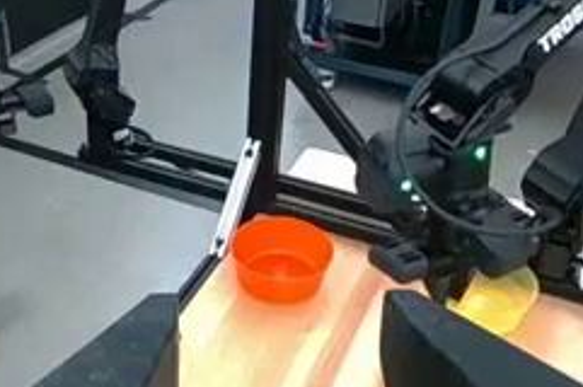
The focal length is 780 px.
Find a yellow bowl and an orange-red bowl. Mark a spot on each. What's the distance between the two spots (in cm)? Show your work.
Yellow bowl: at (497, 301), depth ≈ 83.1 cm
Orange-red bowl: at (281, 247), depth ≈ 91.0 cm
Gap across the image ≈ 22.8 cm
Depth gap = 91.0 − 83.1 = 7.9 cm
Straight-line distance = √(gap across the image² + depth gap²) = √(22.8² + 7.9²) = 24.1 cm
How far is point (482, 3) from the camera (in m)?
2.730
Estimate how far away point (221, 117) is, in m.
2.855
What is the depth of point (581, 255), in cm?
86.5
